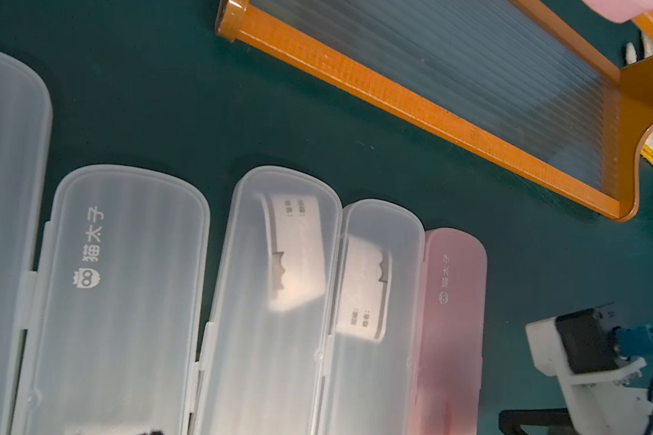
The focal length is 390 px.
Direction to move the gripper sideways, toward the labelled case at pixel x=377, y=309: right.
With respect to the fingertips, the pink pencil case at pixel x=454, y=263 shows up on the right side of the frame.
